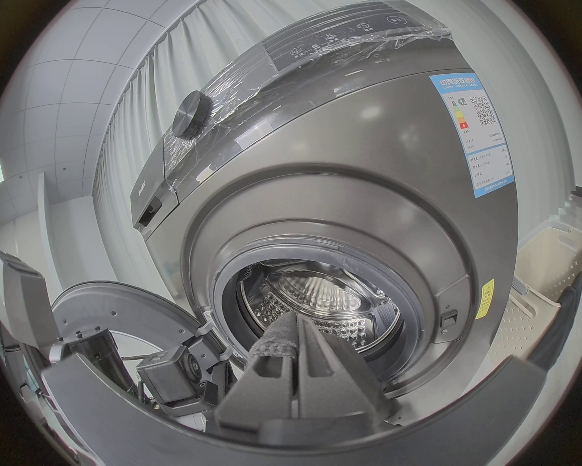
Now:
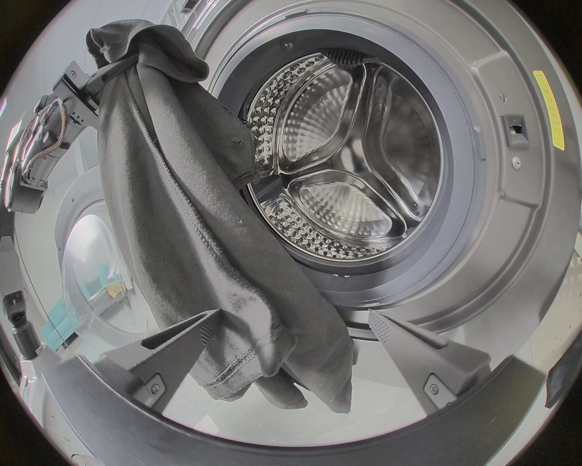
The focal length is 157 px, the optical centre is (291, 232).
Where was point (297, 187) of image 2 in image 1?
[277, 277]
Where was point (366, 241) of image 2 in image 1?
[341, 319]
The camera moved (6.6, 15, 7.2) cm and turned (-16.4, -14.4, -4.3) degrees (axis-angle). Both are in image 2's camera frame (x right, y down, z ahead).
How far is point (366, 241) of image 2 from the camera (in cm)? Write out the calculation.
Same point in image 1: (341, 319)
Lens distortion: too large to triangulate
Estimated depth ≈ 43.3 cm
